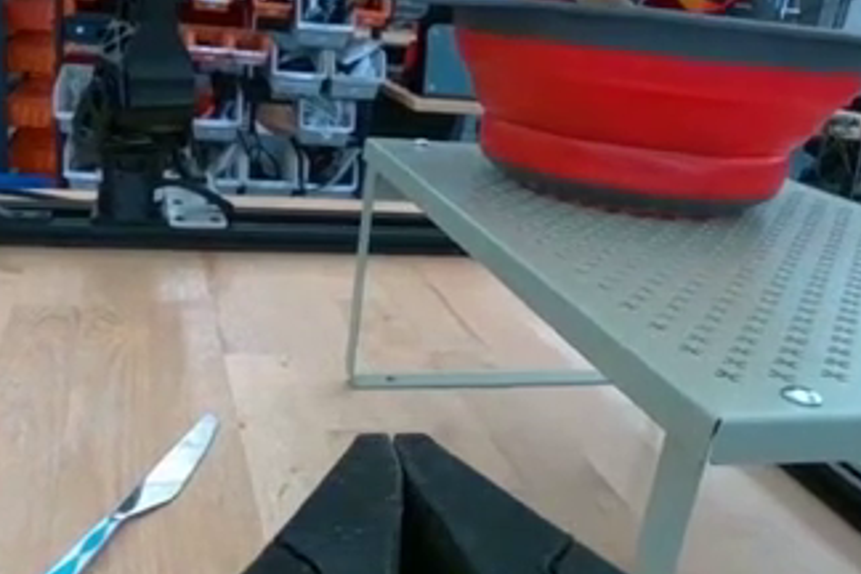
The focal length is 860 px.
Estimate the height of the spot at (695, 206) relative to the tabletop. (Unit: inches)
6.3in

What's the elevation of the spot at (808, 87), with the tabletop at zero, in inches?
8.5in

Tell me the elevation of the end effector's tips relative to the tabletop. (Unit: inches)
7.4in

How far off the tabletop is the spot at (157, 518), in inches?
0.0in

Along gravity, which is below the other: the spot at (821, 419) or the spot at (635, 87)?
the spot at (821, 419)

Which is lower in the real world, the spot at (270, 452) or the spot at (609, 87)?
the spot at (270, 452)

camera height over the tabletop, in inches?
9.7in

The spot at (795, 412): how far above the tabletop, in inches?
6.2in

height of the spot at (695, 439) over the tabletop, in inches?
5.9in

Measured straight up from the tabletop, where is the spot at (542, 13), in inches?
9.1in

